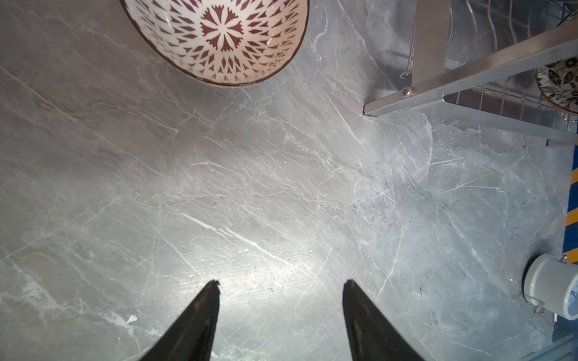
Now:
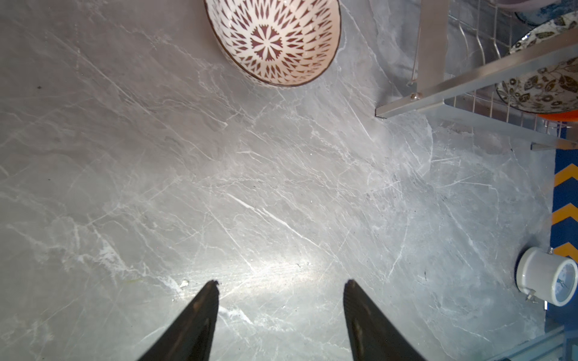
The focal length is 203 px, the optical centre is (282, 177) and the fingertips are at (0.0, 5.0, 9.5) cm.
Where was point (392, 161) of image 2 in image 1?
[384, 166]
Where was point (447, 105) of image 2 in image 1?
[448, 103]
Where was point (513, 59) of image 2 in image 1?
[533, 45]
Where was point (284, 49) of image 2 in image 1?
[245, 36]
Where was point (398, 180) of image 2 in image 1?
[390, 187]
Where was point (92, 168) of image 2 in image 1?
[4, 192]
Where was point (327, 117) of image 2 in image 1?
[304, 117]
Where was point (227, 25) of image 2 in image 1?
[164, 6]
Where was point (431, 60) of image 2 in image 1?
[429, 48]
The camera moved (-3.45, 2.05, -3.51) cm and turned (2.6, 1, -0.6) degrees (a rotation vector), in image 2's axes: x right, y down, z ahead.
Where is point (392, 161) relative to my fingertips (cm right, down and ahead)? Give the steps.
Match in image 1: (384, 166)
Lens distortion: small
With the camera's turn undone = (384, 166) rotated by (-2.6, -1, 0.6) degrees = (380, 176)
Shift in y = 176 − 161 = 15 px
Pixels from centre = 176 − 177 = -1 px
Depth = (focal length × move down − pixels from centre × move ahead) / shift = (203 × 2.05 − (-1) × (-3.51)) / 15 = (416.15 − 3.51) / 15 = 412.64 / 15 = 27.5 cm
Right of the camera ≈ 15.0 cm
Down from the camera ≈ -2.0 cm
From the fingertips = (right, down, depth) − fingertips = (15.0, -2.0, 27.5) − (0.0, 5.0, 9.5) = (15.0, -7.0, 18.0) cm
Would closing now pinch that exact spot? no
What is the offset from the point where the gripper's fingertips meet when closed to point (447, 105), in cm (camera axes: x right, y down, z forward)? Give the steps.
Match in image 1: (448, 103)
Lens distortion: small, but non-square pixels can throw off triangulation
Depth by eye ≈ 20.9 cm
Right of the camera ≈ 17.1 cm
Down from the camera ≈ -6.9 cm
From the fingertips = (right, down, depth) − fingertips = (17.1, -6.9, 20.9) − (0.0, 5.0, 9.5) = (17.1, -11.9, 11.4) cm
Would closing now pinch that exact spot? no
